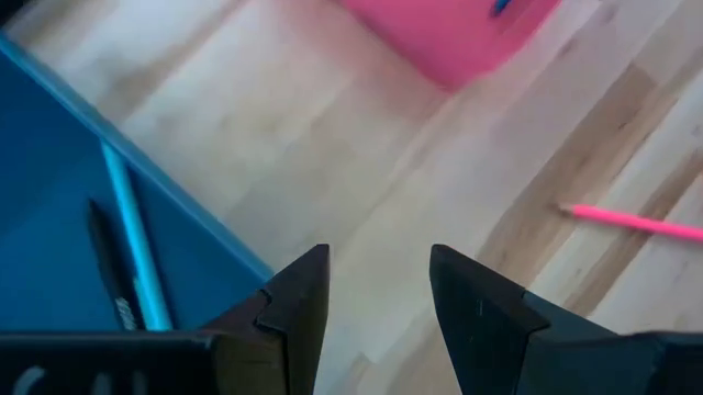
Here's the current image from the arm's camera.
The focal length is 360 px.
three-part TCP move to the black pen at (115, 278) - 15 centimetres to the left, 6 centimetres down and 9 centimetres forward
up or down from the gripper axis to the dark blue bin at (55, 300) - down
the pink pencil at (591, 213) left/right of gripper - right
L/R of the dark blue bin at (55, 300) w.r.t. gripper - left
